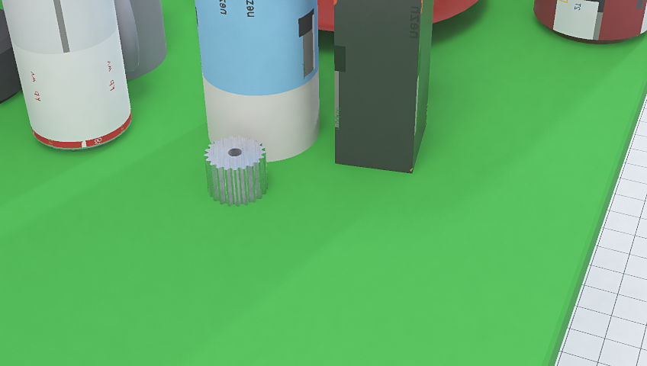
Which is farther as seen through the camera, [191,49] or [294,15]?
[191,49]

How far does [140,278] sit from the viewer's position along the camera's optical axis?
16.69 inches

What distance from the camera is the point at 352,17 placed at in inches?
17.32

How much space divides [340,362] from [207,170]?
12.7cm

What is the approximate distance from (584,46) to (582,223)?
17.7 cm

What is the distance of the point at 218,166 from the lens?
1.490 ft

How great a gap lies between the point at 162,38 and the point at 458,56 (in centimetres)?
17.8

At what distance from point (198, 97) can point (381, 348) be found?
21.8 centimetres

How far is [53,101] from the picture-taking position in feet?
1.58

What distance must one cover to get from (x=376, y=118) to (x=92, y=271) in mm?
153

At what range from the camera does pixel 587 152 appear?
1.634ft

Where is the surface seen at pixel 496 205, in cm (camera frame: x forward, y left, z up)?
(46.3, -8.3, -1.1)

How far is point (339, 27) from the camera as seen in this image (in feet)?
1.46

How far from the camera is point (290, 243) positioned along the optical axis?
0.44 meters

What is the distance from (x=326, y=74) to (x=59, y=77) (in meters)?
0.16

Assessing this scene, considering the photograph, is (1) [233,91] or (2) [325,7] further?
(2) [325,7]

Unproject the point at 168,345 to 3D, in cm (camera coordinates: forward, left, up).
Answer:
(39.1, 6.3, -6.6)

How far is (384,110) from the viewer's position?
0.47m

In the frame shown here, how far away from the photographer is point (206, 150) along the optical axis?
46.5 centimetres

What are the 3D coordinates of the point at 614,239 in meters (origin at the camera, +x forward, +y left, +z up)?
(1.549, -0.470, -0.091)
